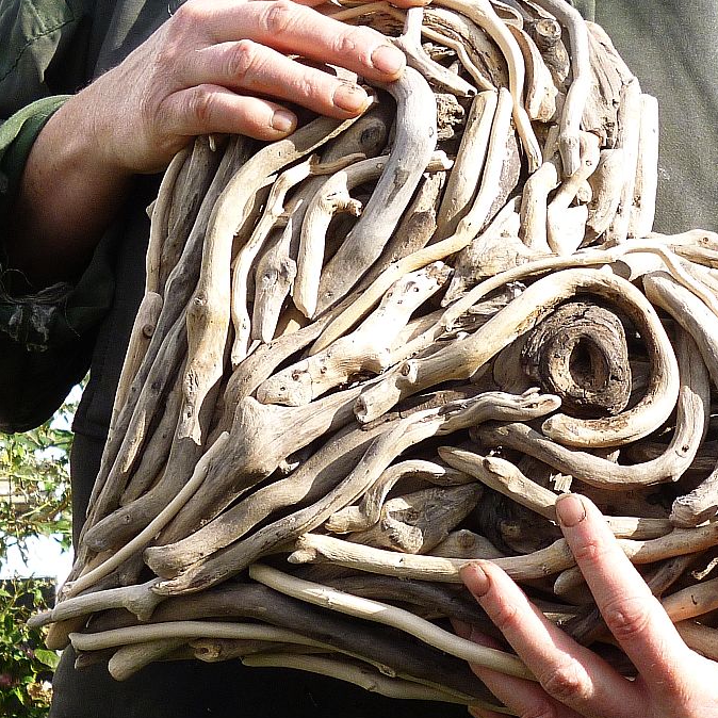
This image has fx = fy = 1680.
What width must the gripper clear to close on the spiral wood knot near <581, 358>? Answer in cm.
~4.8cm

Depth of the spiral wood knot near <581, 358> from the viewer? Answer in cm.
~67.9cm

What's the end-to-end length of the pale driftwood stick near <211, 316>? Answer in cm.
~18.4cm

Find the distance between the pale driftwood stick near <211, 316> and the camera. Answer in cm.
~68.1cm

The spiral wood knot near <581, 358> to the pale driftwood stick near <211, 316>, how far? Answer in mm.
~150mm

